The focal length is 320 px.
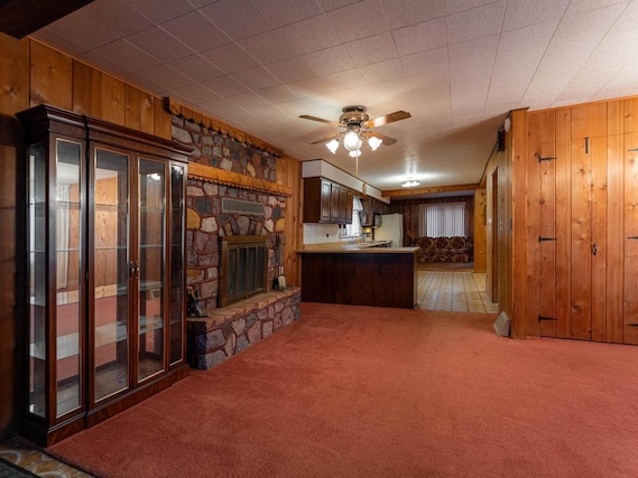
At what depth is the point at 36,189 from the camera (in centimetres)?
192

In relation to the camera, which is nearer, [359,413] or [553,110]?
[359,413]

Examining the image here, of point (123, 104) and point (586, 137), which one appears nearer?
point (123, 104)

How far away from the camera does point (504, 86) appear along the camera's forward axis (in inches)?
107

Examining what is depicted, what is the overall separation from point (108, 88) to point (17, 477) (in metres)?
2.48

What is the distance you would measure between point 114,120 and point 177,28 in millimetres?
979

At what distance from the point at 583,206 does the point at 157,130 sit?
4200 mm

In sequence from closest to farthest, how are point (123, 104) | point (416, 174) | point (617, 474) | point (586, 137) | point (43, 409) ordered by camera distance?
point (617, 474) → point (43, 409) → point (123, 104) → point (586, 137) → point (416, 174)

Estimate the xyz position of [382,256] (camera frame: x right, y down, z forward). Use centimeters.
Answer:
(102, 29, 500)

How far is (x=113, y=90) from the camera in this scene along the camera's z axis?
8.22 ft

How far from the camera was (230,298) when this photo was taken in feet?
11.6

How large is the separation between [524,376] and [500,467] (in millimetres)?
1210

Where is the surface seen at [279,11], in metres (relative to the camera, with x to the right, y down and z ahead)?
(-0.22, -1.28, 1.79)

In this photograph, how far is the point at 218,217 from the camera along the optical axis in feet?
11.5

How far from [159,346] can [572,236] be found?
3.99m

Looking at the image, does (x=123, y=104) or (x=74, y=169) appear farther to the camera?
(x=123, y=104)

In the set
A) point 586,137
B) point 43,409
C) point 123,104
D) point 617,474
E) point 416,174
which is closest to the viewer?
point 617,474

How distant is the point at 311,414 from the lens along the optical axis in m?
2.02

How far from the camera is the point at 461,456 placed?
161cm

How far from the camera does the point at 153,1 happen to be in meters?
1.72

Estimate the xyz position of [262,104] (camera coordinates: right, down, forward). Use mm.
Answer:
(-545, -1314, 3112)

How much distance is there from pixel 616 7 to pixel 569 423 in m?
2.39

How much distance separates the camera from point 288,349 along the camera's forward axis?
125 inches
